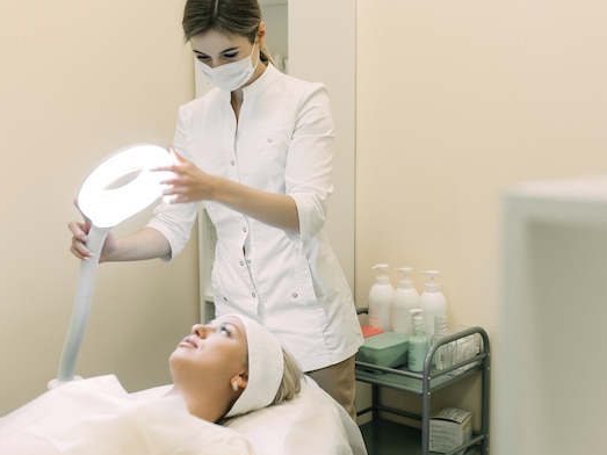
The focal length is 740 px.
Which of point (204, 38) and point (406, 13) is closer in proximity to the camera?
point (204, 38)

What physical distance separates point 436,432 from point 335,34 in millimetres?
1451

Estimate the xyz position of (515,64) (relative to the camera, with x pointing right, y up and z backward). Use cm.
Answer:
(69, 53, -244)

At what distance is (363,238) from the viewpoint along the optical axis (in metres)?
2.87

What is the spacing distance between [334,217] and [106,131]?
87 cm

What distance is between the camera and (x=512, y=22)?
95.8 inches

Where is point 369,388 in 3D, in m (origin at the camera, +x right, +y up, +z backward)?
(0.26, -0.63, -2.93)

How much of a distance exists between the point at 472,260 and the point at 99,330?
4.25 feet

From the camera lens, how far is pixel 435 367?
2.40 metres

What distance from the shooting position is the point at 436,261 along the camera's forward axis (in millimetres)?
2682

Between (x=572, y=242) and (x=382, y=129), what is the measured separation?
232 cm

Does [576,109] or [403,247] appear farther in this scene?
[403,247]

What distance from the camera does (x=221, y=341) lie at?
1.71m

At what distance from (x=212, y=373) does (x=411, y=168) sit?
1.32 meters

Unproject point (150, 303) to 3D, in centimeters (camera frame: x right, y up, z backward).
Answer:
(-55, -27, -265)

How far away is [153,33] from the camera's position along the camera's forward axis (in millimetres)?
2603

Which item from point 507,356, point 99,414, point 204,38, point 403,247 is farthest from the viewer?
point 403,247

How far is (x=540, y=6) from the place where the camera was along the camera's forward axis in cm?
237

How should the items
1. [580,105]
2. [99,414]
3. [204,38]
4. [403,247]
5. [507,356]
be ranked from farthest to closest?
[403,247] → [580,105] → [204,38] → [99,414] → [507,356]

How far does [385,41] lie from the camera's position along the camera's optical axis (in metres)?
2.74

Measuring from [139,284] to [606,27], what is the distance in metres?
1.73

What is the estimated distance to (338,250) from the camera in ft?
9.14

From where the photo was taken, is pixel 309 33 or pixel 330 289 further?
pixel 309 33
